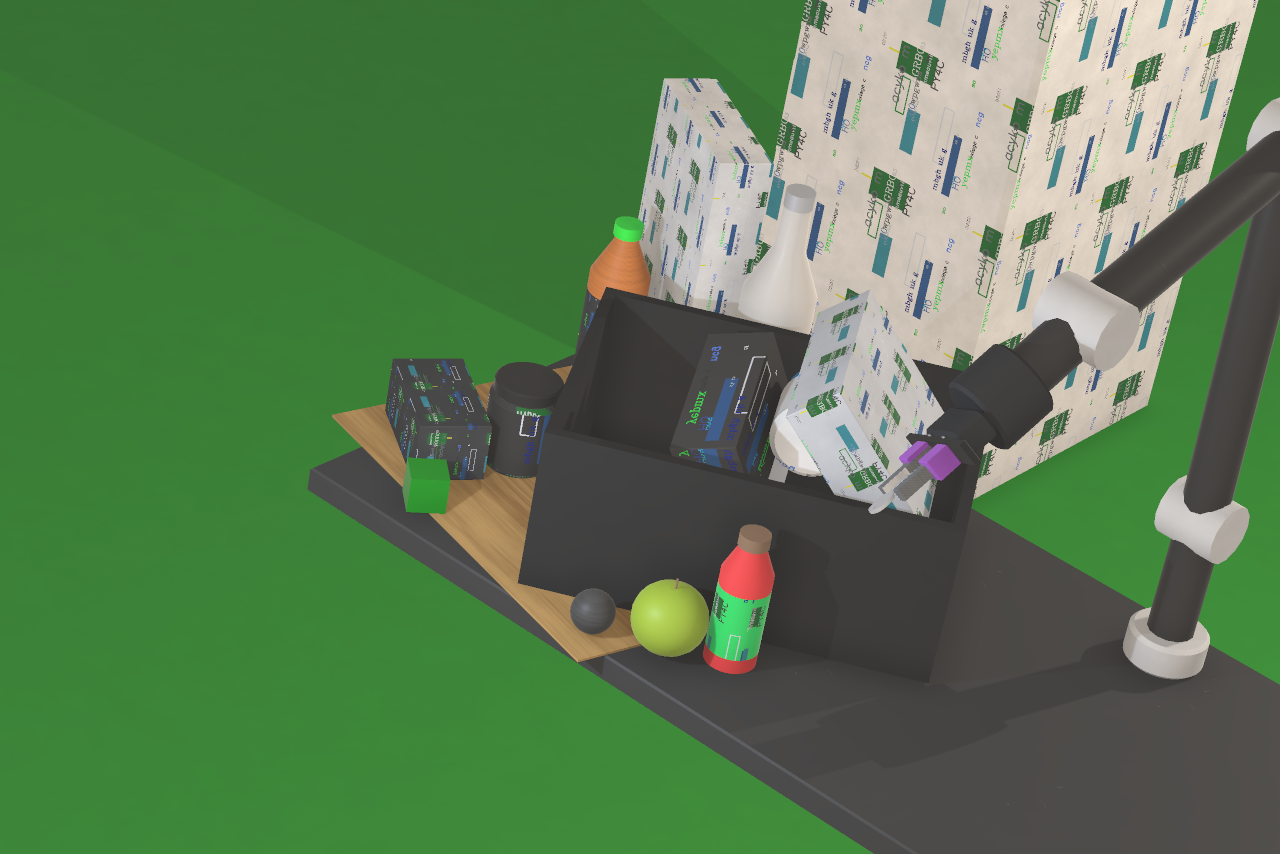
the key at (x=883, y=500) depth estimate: 297 centimetres
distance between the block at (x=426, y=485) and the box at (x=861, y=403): 45 centimetres
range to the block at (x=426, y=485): 352 centimetres
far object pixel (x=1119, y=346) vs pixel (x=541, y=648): Pixel (x=541, y=648)
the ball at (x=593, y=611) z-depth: 337 centimetres
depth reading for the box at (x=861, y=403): 336 centimetres
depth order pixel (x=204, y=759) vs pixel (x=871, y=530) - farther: Pixel (x=204, y=759)
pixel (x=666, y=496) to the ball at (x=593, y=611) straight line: 13 centimetres
